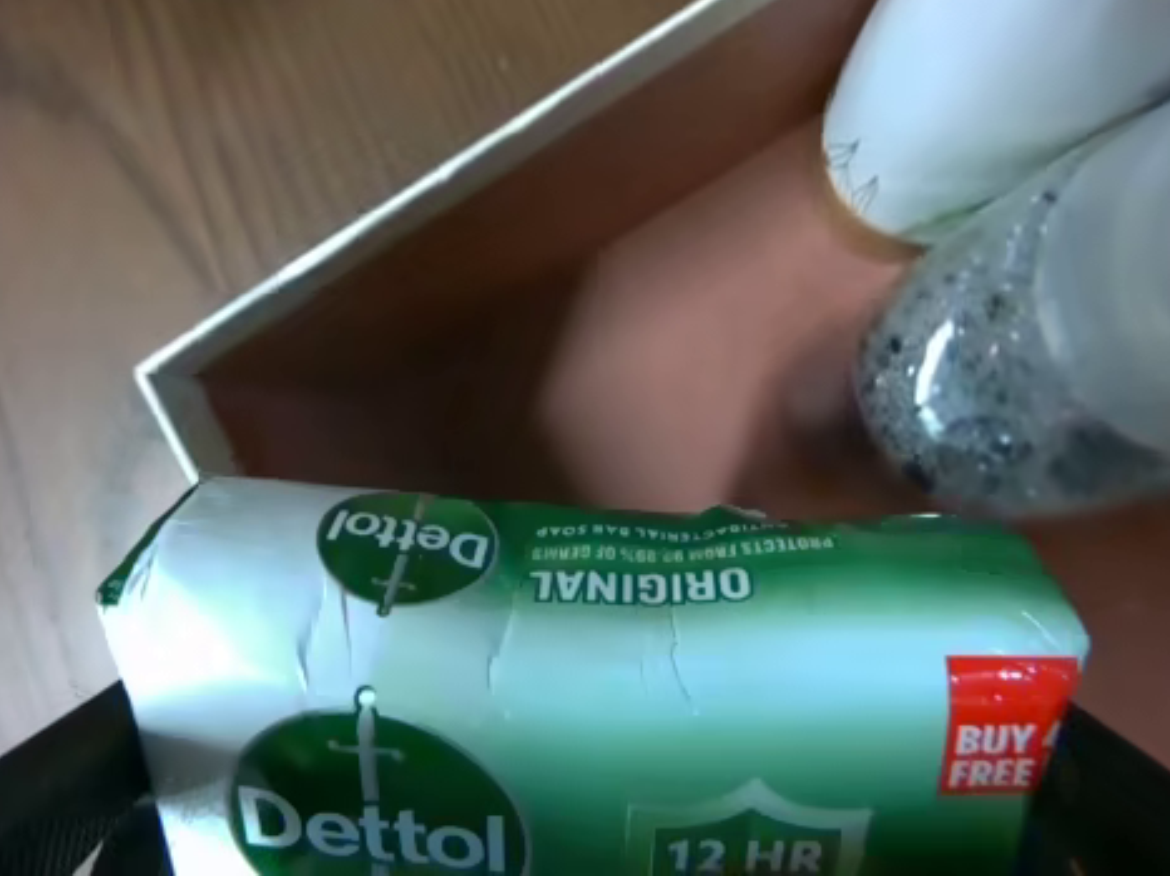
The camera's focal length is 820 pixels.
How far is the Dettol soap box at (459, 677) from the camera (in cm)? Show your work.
Physical size ~ 8.1 cm
Opposite edges: (124, 677), (1075, 677)
Size in pixels = 1075 - 124 = 951 px
Distance from the camera = focal length * physical size / size in pixels = 820 * 8.1 / 951 = 7.0 cm
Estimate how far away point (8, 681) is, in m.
0.227
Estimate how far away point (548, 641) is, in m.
0.068
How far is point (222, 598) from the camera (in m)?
0.069
